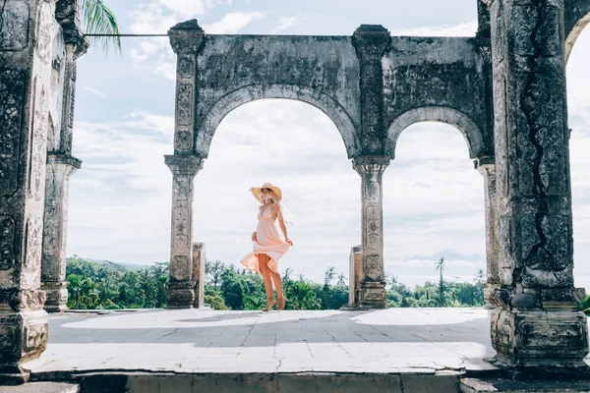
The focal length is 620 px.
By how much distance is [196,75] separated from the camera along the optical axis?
11.9 meters

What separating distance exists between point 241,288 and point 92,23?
4257 cm

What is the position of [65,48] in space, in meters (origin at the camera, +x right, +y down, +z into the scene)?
(-4.10, -2.64, 11.10)

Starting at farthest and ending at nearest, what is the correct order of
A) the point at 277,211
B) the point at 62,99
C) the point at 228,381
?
the point at 62,99 → the point at 277,211 → the point at 228,381

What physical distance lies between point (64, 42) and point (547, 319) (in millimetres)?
9723

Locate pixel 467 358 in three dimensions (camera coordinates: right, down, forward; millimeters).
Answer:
(1198, 1123, 4316)

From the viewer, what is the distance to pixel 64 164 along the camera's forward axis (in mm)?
10625

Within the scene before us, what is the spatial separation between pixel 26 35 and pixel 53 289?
695 centimetres

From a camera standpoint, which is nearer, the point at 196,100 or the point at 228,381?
the point at 228,381

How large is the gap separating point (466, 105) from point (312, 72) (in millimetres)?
3059

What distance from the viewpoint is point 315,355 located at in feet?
14.6

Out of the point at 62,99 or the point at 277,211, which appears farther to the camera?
the point at 62,99

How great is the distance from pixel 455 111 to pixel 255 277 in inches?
2215

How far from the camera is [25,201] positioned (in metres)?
4.09

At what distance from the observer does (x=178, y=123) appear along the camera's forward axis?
1160 centimetres

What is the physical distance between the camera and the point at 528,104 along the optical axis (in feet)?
14.1

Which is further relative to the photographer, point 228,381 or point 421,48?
point 421,48

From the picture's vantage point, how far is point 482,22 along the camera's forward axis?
12.2 meters

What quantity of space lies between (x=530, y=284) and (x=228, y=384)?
2068mm

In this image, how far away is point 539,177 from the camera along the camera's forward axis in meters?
4.23

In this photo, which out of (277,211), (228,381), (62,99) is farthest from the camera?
(62,99)

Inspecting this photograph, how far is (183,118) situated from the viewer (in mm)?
11609

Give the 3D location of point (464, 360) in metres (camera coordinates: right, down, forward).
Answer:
(1.15, 1.11, 4.23)
